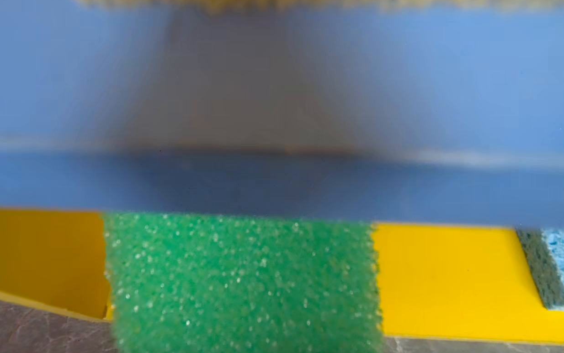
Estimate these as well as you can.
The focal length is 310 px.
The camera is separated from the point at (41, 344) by 135 mm.
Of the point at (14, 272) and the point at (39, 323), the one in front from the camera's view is the point at (14, 272).
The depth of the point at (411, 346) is 149 mm.
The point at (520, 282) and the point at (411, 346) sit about 60 mm from each other.
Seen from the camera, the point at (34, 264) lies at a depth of 90 mm.
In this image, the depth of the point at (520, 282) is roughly 157 mm.
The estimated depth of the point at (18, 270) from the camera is 84 mm.
